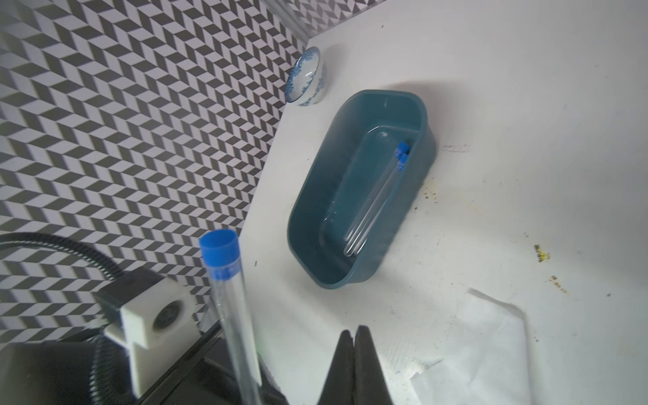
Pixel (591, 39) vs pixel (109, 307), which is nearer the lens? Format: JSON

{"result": "pixel (109, 307)"}

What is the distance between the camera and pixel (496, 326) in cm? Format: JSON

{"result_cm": 20.8}

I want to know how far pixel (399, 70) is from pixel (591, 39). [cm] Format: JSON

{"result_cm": 22.4}

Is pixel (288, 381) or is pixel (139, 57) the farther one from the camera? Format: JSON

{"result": "pixel (139, 57)"}

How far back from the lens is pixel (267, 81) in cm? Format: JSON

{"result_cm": 62.0}

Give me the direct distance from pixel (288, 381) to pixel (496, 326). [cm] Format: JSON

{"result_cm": 30.1}

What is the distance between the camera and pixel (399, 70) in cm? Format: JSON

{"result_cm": 37.9}

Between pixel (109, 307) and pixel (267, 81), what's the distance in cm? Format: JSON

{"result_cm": 61.8}

